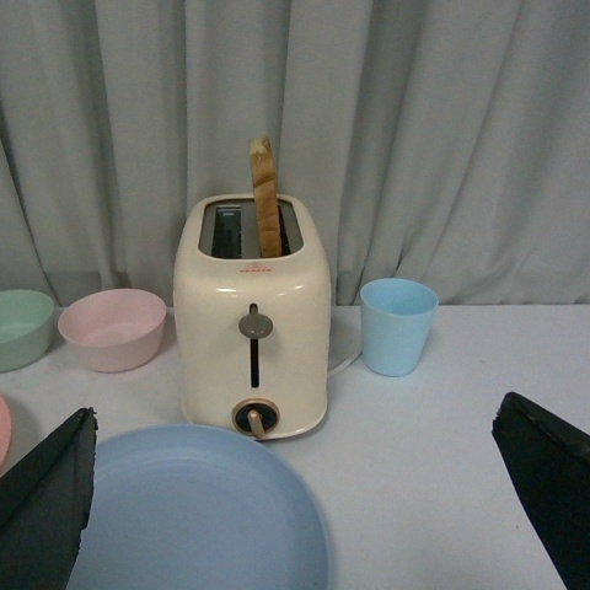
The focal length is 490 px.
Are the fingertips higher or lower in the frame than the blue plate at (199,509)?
higher
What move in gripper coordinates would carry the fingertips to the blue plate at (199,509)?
3.7 centimeters to the left; 25.3 centimeters down; 16.5 centimeters forward
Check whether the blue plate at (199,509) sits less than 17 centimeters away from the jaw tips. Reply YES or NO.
NO
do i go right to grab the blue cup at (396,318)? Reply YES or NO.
YES
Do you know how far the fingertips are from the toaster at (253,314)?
approx. 24.9 centimeters
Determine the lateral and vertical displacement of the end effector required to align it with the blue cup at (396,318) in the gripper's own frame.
14.1 centimeters to the right; 17.6 centimeters down
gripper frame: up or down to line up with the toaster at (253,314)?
down
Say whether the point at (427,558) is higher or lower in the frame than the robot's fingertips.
lower
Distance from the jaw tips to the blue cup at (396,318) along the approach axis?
approx. 31.5 centimeters
